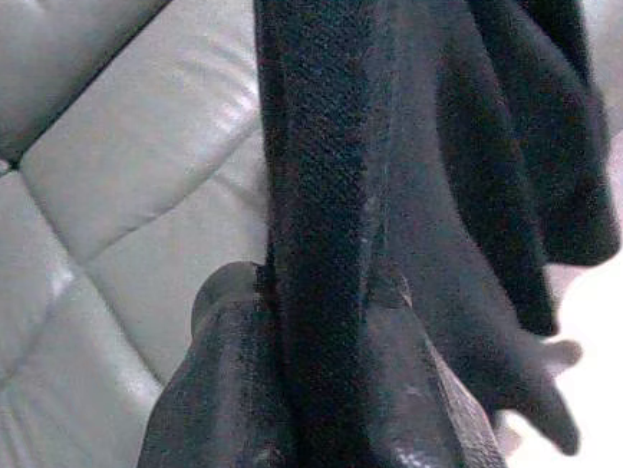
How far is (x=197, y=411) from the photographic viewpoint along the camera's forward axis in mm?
59

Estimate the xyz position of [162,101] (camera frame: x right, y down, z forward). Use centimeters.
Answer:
(-17.6, -15.7, 67.7)

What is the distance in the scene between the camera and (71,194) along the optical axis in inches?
26.71

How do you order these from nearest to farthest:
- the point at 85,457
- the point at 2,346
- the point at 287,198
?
the point at 287,198 → the point at 85,457 → the point at 2,346

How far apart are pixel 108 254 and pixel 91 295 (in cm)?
5.1

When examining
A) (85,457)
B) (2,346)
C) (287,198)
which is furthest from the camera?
(2,346)

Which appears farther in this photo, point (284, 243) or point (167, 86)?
point (167, 86)

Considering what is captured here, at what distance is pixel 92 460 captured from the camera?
476mm

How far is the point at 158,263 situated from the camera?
55.2cm

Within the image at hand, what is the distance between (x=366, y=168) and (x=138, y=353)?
1.604 ft

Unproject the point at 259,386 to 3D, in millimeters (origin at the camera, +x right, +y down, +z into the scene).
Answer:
(-6, 16, 60)

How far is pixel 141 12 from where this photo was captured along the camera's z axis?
2.586ft

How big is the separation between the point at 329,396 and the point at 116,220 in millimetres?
601

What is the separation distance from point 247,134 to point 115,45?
307 mm

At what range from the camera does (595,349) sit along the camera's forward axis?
799 mm

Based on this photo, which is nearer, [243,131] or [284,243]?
[284,243]

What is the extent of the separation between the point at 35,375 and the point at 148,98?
1.137 feet

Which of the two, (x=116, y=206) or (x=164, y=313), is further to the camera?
(x=116, y=206)

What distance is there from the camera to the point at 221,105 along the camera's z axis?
63.4cm

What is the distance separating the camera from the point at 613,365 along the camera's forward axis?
781 mm

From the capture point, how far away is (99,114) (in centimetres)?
73.1

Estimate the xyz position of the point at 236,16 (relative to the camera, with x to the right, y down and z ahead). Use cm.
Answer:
(-9.2, -26.1, 69.8)
